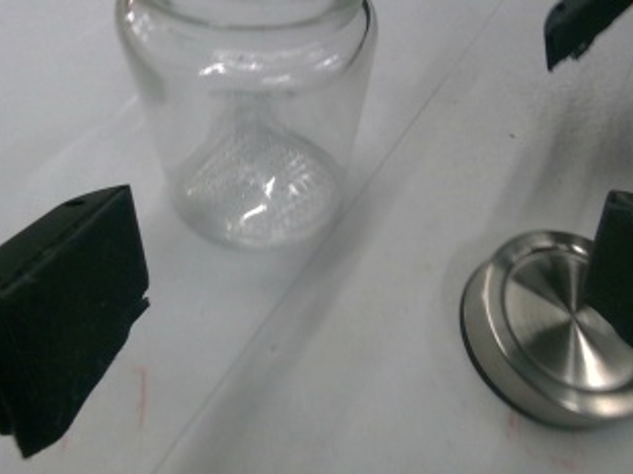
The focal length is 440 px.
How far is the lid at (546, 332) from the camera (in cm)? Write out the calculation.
Actual size ~ 6.7 cm
Endpoints: (503, 247), (593, 425)
Size in the image = sqrt((593 - 503)**2 + (425 - 247)**2) = 199 px
Distance from the camera = focal length * actual size / size in the image = 440 * 6.7 / 199 = 14.8 cm
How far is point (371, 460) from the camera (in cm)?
14.2
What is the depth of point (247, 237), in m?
0.18
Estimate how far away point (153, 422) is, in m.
0.14
